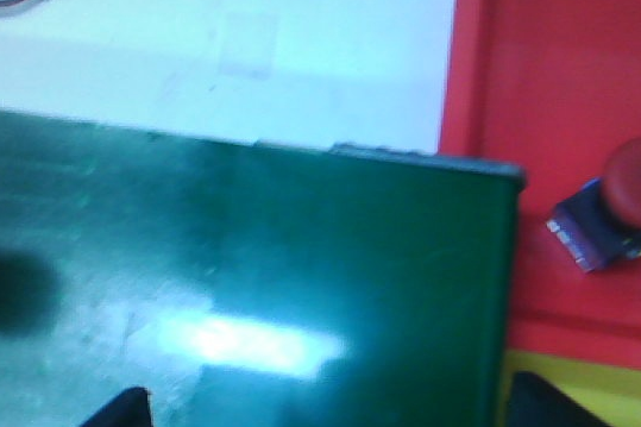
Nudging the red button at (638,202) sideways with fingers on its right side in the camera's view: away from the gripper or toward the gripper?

toward the gripper

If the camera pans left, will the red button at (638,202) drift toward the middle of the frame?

no

